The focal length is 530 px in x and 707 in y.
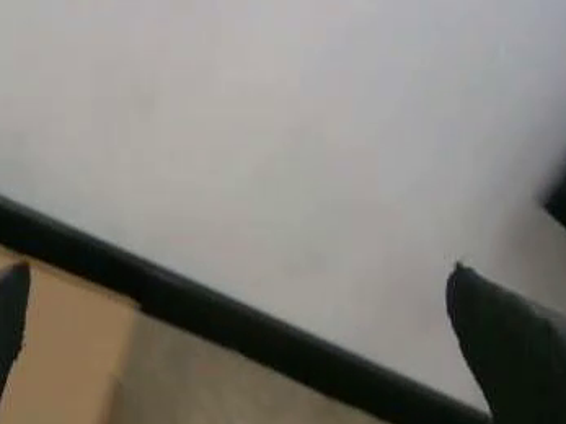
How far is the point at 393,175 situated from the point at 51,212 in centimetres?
35.3

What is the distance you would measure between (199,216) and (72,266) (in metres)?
0.154

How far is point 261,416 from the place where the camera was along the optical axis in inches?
21.84

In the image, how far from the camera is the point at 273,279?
22.23 inches

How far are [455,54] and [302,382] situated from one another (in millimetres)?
296

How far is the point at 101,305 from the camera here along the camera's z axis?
481 millimetres

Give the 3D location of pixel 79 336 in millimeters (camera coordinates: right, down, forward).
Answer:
(-182, 84, 447)

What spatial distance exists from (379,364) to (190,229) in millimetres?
240

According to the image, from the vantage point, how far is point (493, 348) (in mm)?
121

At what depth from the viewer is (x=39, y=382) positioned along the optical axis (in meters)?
0.400

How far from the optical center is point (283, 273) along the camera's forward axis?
56.2 cm

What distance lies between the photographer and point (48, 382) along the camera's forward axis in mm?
404

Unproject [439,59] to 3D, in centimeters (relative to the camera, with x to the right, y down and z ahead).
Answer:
(13.0, -9.5, 48.6)

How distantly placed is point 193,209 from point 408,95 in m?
0.217

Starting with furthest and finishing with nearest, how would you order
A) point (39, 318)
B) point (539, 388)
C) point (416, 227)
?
1. point (416, 227)
2. point (39, 318)
3. point (539, 388)

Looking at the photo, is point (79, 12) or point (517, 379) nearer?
point (517, 379)

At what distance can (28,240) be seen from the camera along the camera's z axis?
0.546 metres

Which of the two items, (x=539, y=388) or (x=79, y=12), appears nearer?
(x=539, y=388)

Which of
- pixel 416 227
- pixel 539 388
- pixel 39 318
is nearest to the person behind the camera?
pixel 539 388

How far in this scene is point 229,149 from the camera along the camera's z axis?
0.516 metres

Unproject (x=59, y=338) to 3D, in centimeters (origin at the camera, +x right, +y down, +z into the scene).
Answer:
(-19.7, 8.3, 43.6)

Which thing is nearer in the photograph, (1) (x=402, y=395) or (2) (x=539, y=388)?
(2) (x=539, y=388)

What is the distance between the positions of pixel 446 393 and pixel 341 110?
10.98 inches
